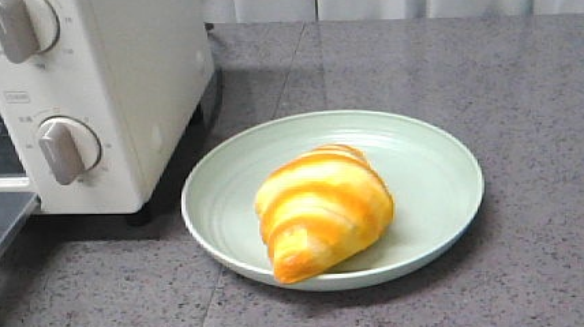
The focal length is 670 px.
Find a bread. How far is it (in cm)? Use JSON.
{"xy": [322, 206], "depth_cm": 36.9}
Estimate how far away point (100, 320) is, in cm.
38.7
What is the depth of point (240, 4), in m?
0.742
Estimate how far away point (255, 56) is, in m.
0.678
